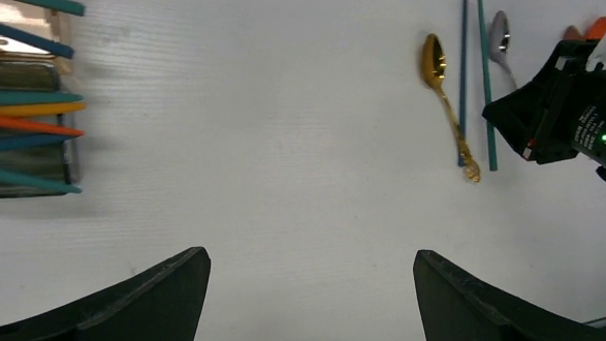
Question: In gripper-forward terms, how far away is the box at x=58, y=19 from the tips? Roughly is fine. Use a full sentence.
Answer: Ignoring sideways offset, the box at x=58, y=19 is ahead of the fingertips along the gripper's axis by 6 inches.

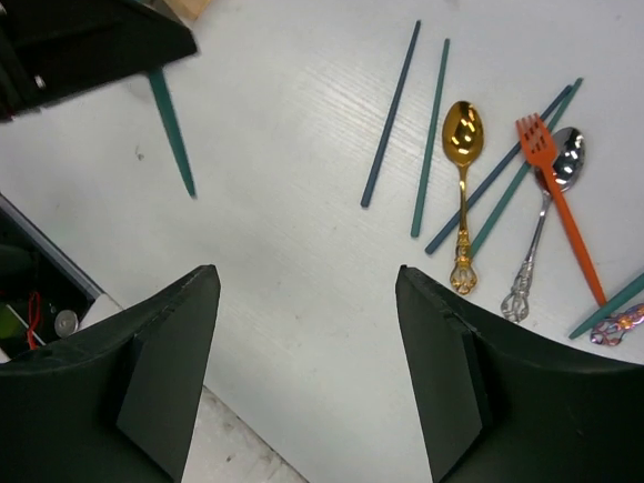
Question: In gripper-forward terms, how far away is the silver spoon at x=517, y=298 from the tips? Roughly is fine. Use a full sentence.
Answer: Ignoring sideways offset, the silver spoon at x=517, y=298 is ahead of the fingertips along the gripper's axis by 4 inches.

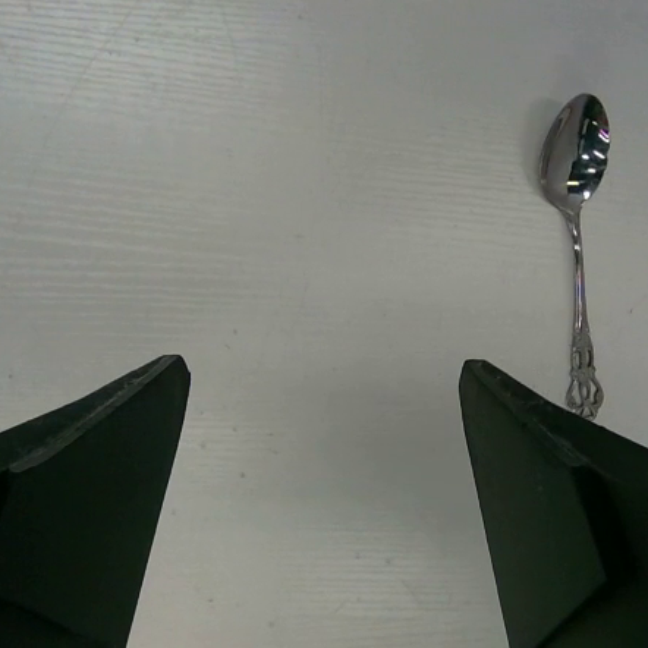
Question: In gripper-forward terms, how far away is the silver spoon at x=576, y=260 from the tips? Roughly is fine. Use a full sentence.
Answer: Ignoring sideways offset, the silver spoon at x=576, y=260 is ahead of the fingertips along the gripper's axis by 5 inches.

